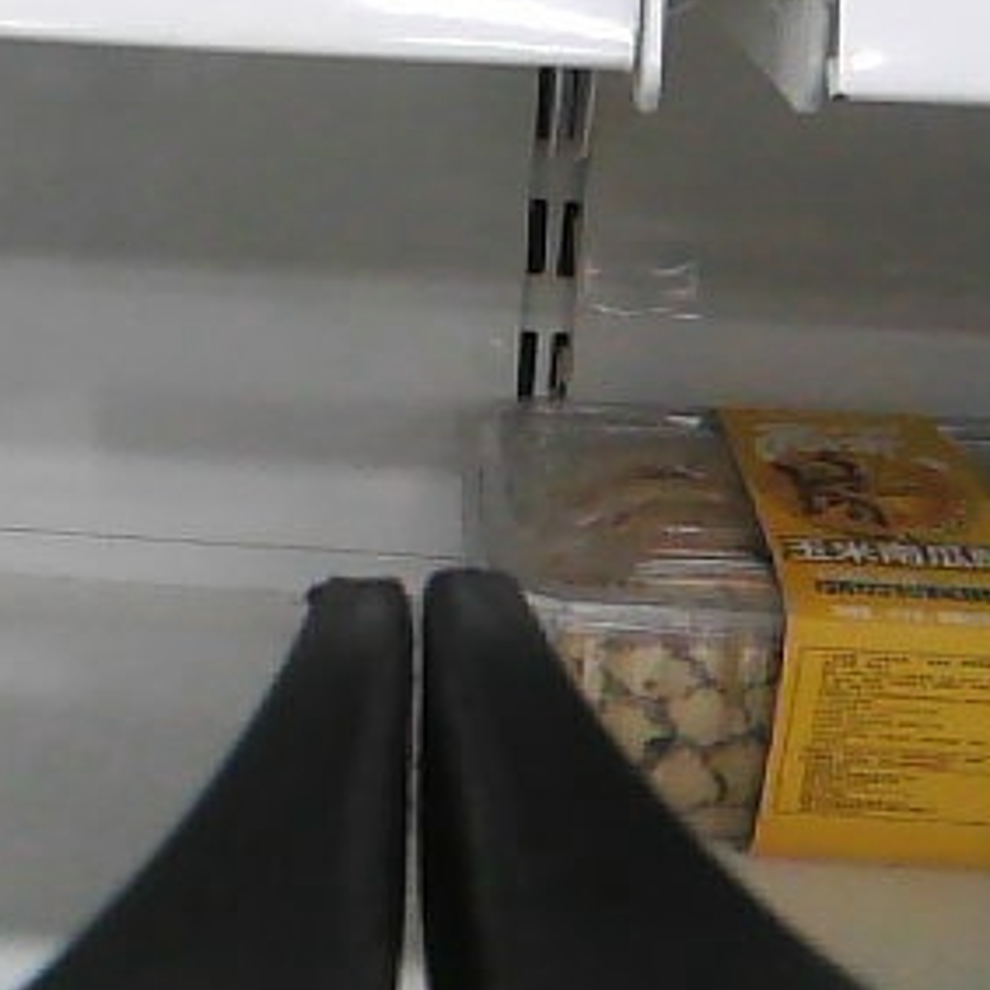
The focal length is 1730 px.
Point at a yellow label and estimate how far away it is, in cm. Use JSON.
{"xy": [921, 620], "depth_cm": 46.2}
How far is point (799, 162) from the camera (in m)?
0.60
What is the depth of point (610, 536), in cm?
51.0
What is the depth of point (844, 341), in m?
0.61
